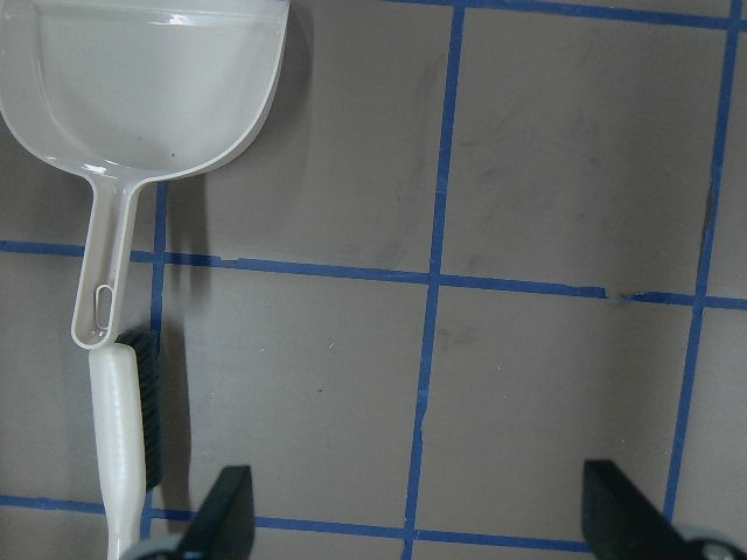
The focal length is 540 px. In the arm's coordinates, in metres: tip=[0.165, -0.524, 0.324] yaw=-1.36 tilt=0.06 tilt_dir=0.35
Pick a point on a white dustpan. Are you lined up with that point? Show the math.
White dustpan: at (152, 93)
Going straight down, the gripper lands at: (394, 332)
Gap right in the picture ≈ -0.206 m
Gap up in the picture ≈ 0.214 m
Picture right, in the arm's axes = (cos(yaw), sin(yaw)) = (cos(-1.36), sin(-1.36)) = (0.209, -0.978)
Picture up, in the arm's axes = (-sin(yaw), cos(yaw)) = (0.978, 0.209)
Move = gap right × picture right + gap up × picture up = -0.206 × (0.209, -0.978) + 0.214 × (0.978, 0.209) = (0.166, 0.246) m
New position = tip + move = (0.165, -0.524) + (0.166, 0.246) = (0.331, -0.278) m
Distance to move = √(0.166² + 0.246²) = 0.297 m
Lined up (within 0.02 m)? 0.297 ≥ 0.02, so no
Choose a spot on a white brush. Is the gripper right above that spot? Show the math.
White brush: at (123, 432)
Going straight down, the gripper lands at: (394, 332)
Gap right in the picture ≈ -0.221 m
Gap up in the picture ≈ -0.069 m
Picture right, in the arm's axes = (cos(yaw), sin(yaw)) = (cos(-1.36), sin(-1.36)) = (0.209, -0.978)
Picture up, in the arm's axes = (-sin(yaw), cos(yaw)) = (0.978, 0.209)
Move = gap right × picture right + gap up × picture up = -0.221 × (0.209, -0.978) + (-0.069) × (0.978, 0.209) = (-0.114, 0.202) m
New position = tip + move = (0.165, -0.524) + (-0.114, 0.202) = (0.051, -0.322) m
Distance to move = √((-0.114)² + 0.202²) = 0.232 m
Lined up (within 0.02 m)? 0.232 ≥ 0.02, so no
